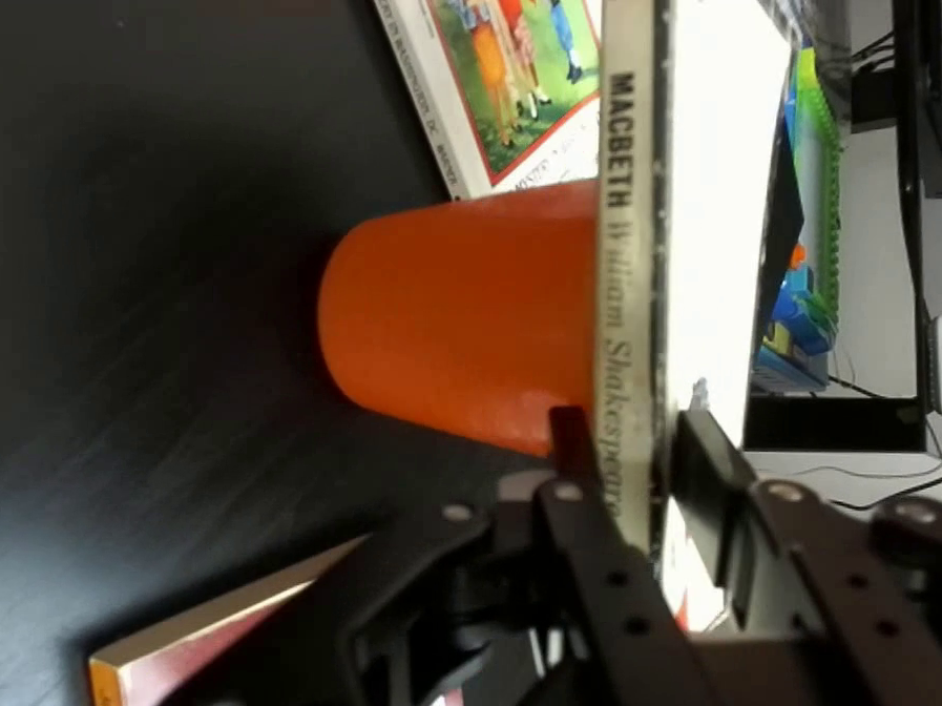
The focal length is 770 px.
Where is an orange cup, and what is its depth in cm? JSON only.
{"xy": [456, 295], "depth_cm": 18.2}
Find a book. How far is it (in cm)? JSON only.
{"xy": [498, 56], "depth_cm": 28.6}
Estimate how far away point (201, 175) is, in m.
0.193
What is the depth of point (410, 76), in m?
0.256
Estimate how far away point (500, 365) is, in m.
0.174
